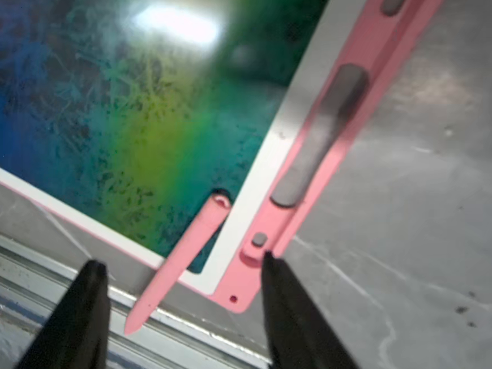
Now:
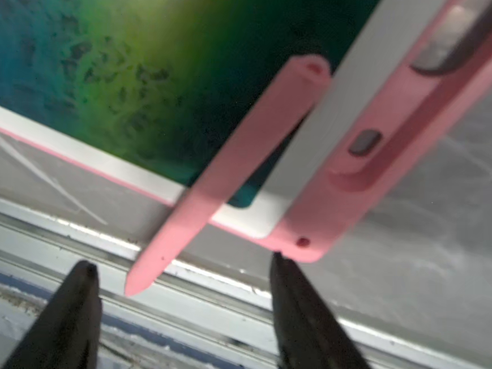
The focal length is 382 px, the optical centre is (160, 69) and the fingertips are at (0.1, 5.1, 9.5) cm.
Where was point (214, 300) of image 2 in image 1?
[186, 342]
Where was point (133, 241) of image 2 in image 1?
[131, 293]
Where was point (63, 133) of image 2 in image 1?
[92, 218]
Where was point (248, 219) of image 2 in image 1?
[201, 281]
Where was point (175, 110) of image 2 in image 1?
[157, 213]
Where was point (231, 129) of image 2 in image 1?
[186, 226]
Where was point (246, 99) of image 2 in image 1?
[193, 211]
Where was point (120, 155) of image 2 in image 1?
[126, 235]
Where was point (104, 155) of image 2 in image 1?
[116, 234]
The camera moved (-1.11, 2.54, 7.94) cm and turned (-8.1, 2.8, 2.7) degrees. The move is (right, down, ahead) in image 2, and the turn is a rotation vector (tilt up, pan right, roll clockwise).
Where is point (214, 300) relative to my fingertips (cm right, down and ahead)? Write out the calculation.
In image 1: (186, 342)
Lens distortion: small
Corrected for the turn = (186, 342) rotated by (8.1, -2.8, -2.7) degrees = (176, 266)
Shift in x = 176 − 214 = -38 px
Pixels from centre = 176 − 160 = 16 px
Depth = (focal length × move right − pixels from centre × move ahead) ÷ shift = (382 × (-1.11) − 16 × 7.94) ÷ (-38) = (-424.02 − 127.04) ÷ (-38) = -551.06 ÷ (-38) = 14.5 cm
Right of the camera ≈ 2.0 cm
Down from the camera ≈ 8.2 cm
Offset = (right, down, depth) − fingertips = (2.0, 8.2, 14.5) − (0.1, 5.1, 9.5) = (1.9, 3.1, 5.0) cm
Between the fingers? no
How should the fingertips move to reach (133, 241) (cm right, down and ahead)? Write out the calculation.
In image 1: (131, 293)
Lens distortion: small, but non-square pixels can throw off triangulation
Depth by eye ≈ 13.4 cm
Right of the camera ≈ -1.0 cm
Down from the camera ≈ 5.7 cm
Offset = (right, down, depth) − fingertips = (-1.0, 5.7, 13.4) − (0.1, 5.1, 9.5) = (-1.1, 0.6, 3.9) cm
Between the fingers? no
